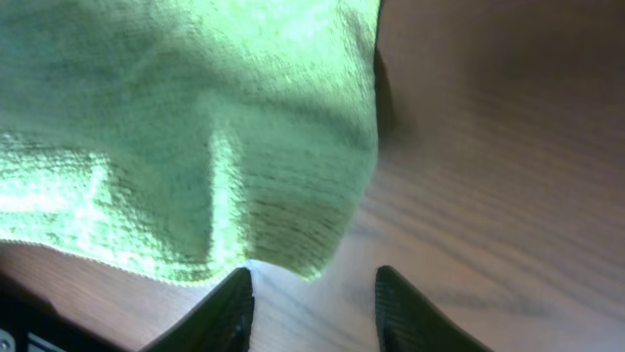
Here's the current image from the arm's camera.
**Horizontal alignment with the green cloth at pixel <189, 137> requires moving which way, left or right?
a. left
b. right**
a.

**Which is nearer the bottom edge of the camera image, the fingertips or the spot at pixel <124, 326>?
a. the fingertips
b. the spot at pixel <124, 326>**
b.

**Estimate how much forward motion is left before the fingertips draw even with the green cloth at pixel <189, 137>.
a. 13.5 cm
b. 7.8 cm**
b.

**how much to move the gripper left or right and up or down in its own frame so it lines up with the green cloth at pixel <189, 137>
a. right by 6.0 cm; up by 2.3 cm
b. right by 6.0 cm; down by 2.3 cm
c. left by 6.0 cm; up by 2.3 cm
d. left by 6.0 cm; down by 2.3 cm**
c.

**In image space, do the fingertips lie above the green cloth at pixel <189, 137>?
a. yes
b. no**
b.

